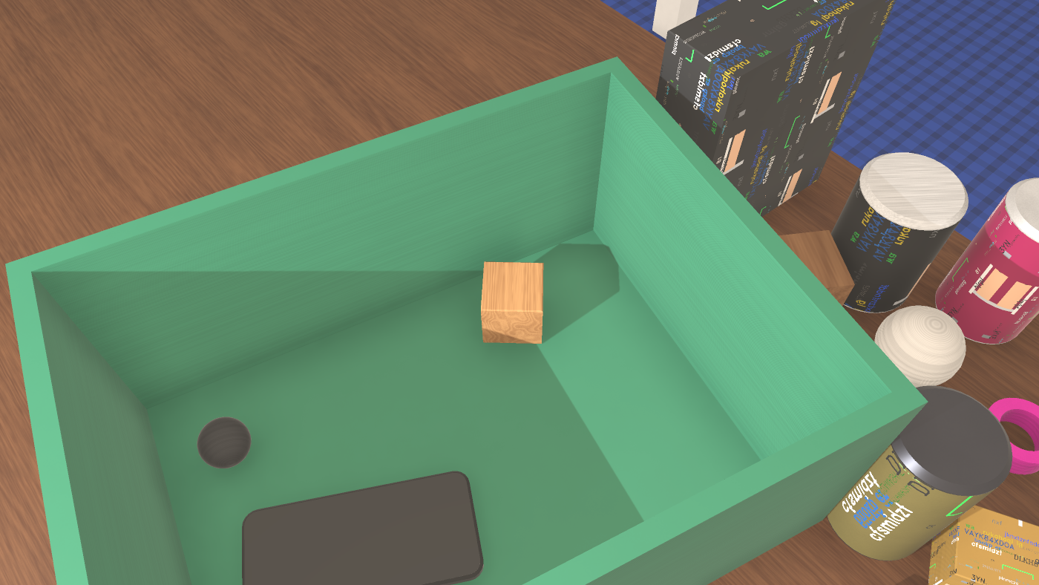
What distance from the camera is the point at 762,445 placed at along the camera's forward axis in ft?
1.783

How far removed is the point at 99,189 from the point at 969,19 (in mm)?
2313

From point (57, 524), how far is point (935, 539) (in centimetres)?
51.0

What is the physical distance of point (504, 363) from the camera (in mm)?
600

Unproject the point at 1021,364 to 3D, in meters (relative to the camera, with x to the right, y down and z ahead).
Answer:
(0.381, 0.055, 0.601)

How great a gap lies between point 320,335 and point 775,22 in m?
0.395

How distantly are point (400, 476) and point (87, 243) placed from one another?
0.245m

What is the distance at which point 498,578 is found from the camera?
507mm

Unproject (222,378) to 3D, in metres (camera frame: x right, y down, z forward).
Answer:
(-0.222, 0.064, 0.592)

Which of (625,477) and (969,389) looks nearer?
(625,477)

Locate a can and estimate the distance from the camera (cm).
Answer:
(925, 477), 42.4 cm

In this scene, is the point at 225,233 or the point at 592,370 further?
the point at 592,370

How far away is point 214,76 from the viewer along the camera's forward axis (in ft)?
2.616

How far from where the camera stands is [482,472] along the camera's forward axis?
54.9 cm

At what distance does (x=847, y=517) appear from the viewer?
1.645ft

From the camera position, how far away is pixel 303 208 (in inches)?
19.78

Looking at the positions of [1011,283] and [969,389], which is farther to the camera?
[969,389]

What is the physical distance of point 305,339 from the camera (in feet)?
1.981
